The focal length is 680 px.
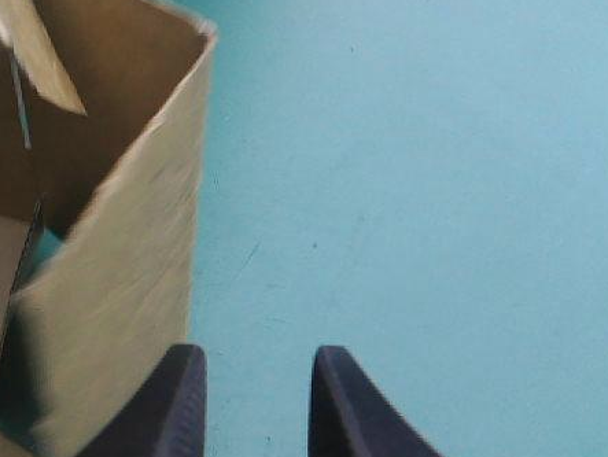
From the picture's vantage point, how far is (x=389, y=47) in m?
0.51

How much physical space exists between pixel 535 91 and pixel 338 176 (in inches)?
6.68

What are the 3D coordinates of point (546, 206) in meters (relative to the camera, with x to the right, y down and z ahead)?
(0.156, -0.014, 0.455)

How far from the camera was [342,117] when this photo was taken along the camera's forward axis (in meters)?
0.47

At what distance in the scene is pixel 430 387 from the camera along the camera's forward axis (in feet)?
1.26

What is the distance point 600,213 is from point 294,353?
0.741 feet

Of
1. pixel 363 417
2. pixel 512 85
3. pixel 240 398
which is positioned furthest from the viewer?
pixel 512 85

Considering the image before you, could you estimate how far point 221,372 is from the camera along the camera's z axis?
36.8 cm

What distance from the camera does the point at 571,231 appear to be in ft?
1.47

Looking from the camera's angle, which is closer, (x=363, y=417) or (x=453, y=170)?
(x=363, y=417)

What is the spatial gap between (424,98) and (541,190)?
0.10m

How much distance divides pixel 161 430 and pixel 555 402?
34.7 centimetres

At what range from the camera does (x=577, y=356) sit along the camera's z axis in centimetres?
40.6

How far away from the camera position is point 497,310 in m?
0.41

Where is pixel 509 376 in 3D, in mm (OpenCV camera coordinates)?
(114, 83, 393)

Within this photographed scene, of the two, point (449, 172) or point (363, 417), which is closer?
point (363, 417)

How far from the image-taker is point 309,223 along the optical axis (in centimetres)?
42.2

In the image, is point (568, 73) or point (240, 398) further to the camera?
point (568, 73)

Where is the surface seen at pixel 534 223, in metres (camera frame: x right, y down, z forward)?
(0.146, -0.004, 0.447)

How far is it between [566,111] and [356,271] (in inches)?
8.15

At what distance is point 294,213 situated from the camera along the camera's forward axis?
424mm

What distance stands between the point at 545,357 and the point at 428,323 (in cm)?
6.8

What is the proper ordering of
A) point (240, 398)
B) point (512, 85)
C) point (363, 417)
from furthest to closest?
point (512, 85), point (240, 398), point (363, 417)
